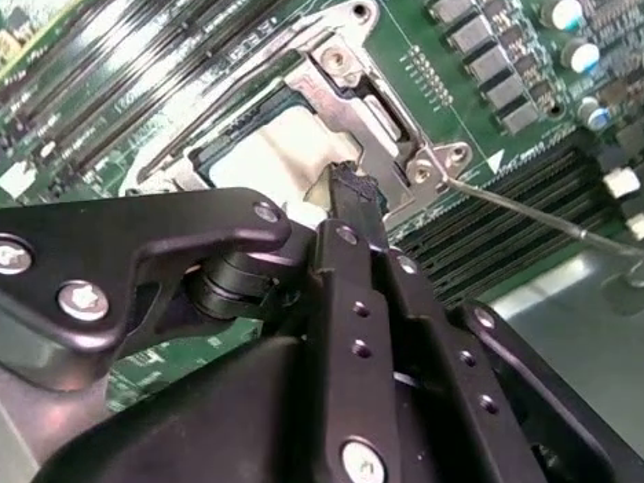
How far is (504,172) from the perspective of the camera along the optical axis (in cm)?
18.3

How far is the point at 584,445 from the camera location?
98mm

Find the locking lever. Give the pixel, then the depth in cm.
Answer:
(527, 211), 18.4 cm

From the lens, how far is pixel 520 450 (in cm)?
7.9

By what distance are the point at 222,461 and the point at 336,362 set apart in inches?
0.86

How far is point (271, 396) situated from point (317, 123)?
0.105m

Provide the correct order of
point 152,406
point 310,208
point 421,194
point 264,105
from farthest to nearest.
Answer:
point 421,194
point 264,105
point 310,208
point 152,406

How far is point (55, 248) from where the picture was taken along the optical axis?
0.075 metres

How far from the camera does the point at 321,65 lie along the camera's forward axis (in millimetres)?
156

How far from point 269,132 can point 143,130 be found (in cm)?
4.0

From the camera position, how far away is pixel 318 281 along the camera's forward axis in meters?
0.101

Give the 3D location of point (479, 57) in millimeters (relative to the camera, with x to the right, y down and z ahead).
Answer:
(45, -52, 155)

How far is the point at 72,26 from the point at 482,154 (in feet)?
0.427

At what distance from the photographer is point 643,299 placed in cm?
18.2

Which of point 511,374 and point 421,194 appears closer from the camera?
point 511,374

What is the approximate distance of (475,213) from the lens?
0.189 meters

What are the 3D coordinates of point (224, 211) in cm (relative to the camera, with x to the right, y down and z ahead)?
(-1.9, -0.6, 10.7)
